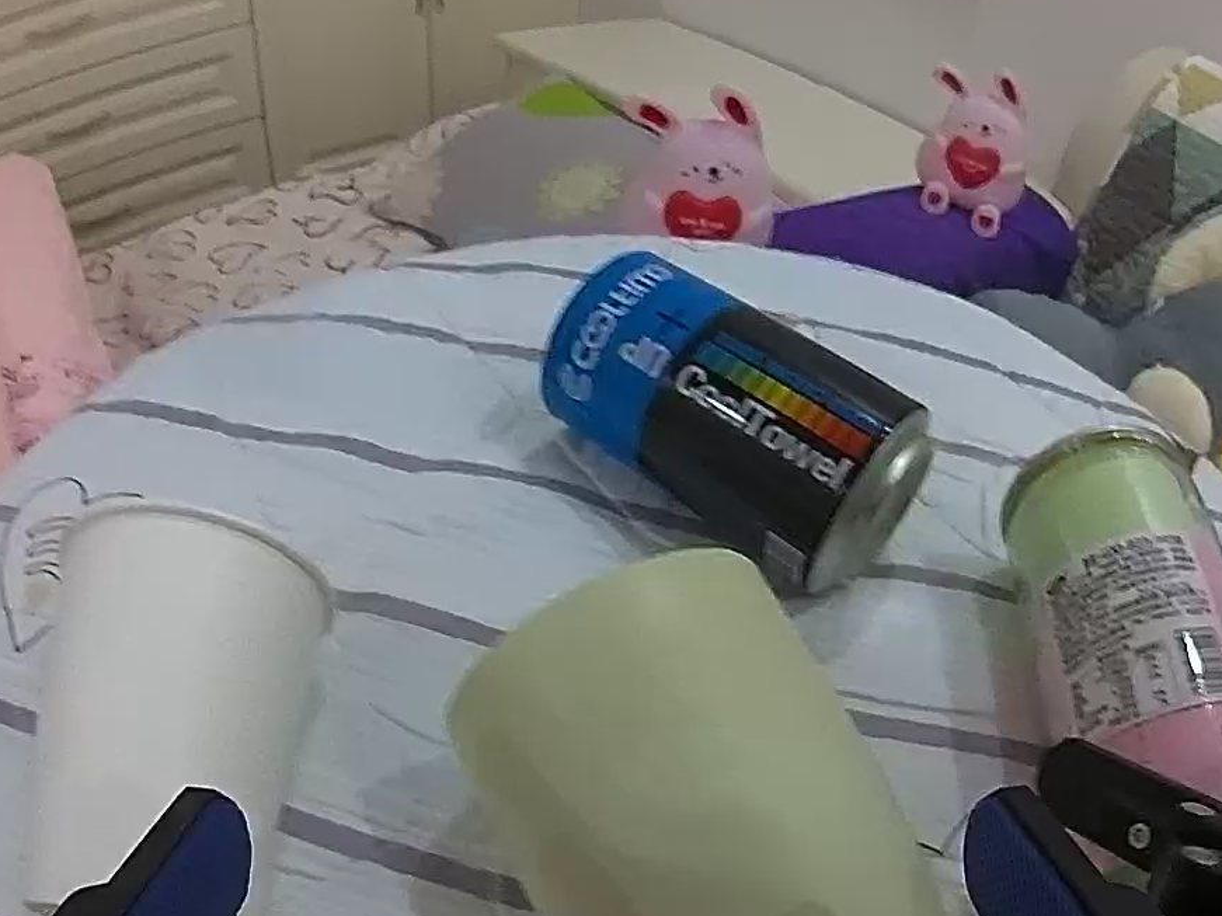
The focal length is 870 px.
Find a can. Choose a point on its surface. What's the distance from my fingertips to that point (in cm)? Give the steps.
Where the fingertips would meet: at (598, 771), depth ≈ 13.1 cm
Can: at (734, 417), depth ≈ 23.2 cm
Ahead = object depth − fingertip depth = 23.2 − 13.1 = 10.1 cm
Right of the fingertips ≈ 3.7 cm
Down from the fingertips ≈ -7.0 cm
Straight-line distance = √(ahead² + right² + down²) = √(10.1² + 3.7² + (-7.0)²) = 12.8 cm
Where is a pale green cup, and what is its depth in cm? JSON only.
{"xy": [706, 845], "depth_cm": 13.7}
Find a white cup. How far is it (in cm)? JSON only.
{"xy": [159, 690], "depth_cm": 15.7}
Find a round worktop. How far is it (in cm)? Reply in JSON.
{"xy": [369, 466], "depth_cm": 27.9}
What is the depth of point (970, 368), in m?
0.341
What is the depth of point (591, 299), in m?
0.255
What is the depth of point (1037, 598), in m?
0.220
